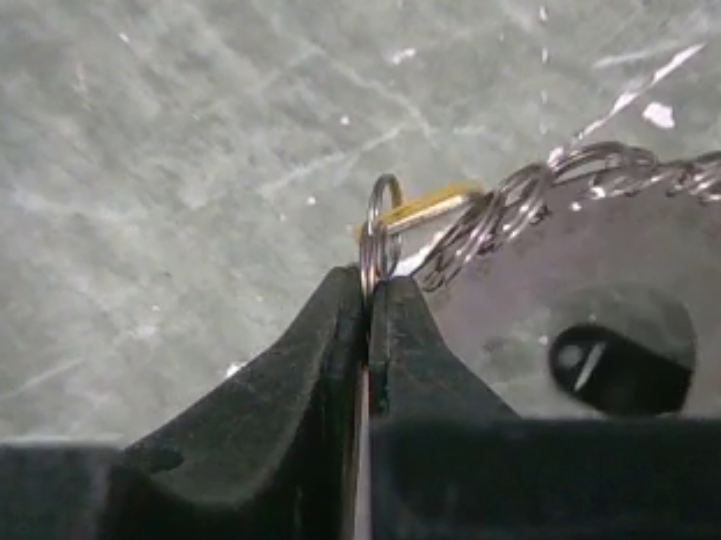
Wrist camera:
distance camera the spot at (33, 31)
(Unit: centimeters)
Around 27.0 cm.
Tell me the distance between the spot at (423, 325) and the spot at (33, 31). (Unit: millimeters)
Somewhere around 200 mm.
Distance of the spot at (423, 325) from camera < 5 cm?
No
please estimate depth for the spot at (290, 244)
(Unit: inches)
Estimated at 10.5 in.
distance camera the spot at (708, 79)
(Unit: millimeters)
Somewhere near 248 mm.
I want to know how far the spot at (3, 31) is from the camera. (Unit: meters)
0.271 m.
